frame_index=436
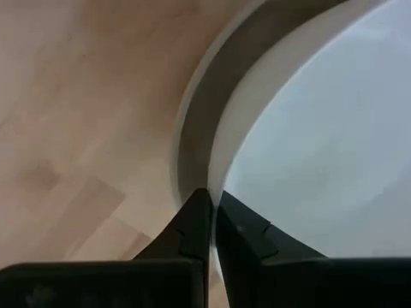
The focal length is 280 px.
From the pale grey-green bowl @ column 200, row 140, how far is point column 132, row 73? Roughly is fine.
6 cm
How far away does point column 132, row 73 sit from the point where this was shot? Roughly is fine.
15 cm
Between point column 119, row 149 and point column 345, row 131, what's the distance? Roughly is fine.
13 cm
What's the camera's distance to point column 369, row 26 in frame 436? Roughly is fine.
11 cm
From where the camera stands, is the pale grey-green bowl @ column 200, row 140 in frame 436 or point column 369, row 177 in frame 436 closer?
point column 369, row 177 in frame 436
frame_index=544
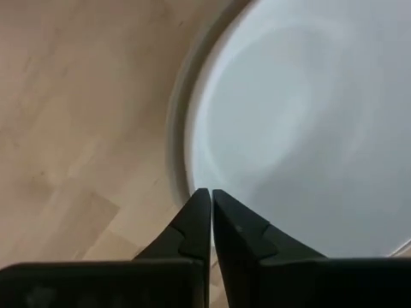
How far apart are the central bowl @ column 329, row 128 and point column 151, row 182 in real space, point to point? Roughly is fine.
12 cm
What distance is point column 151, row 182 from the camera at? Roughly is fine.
19 cm
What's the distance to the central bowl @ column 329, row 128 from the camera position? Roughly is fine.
18 cm
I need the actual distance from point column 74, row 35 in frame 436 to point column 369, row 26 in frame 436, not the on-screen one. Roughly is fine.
14 cm
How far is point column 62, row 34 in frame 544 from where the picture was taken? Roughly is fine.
15 cm
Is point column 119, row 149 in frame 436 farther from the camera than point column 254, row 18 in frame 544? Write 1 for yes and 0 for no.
1
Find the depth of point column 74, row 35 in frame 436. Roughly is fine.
14 cm
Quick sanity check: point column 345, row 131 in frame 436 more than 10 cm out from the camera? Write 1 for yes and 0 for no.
1
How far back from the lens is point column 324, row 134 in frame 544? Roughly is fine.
19 cm
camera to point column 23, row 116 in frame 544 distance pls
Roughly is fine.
16 cm
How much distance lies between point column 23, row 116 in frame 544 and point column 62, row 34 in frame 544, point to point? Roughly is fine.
5 cm
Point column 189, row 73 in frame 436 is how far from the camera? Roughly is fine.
16 cm
